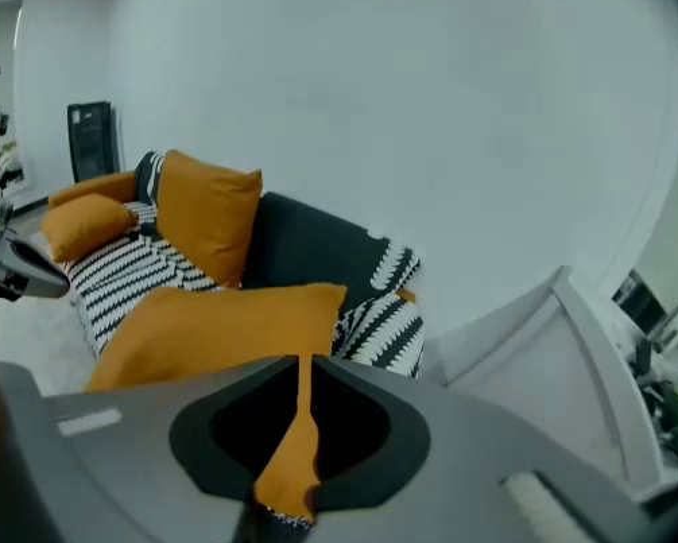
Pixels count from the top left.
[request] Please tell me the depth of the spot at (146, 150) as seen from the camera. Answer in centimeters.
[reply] around 83.7 centimeters
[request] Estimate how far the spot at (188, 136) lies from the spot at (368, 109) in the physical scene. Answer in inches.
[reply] around 32.4 inches
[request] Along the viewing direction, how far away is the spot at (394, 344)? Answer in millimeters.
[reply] around 390 millimeters
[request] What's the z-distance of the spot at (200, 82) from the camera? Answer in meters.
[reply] around 0.512 meters
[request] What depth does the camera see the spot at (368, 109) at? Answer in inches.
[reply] around 16.7 inches
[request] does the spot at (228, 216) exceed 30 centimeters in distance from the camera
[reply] yes
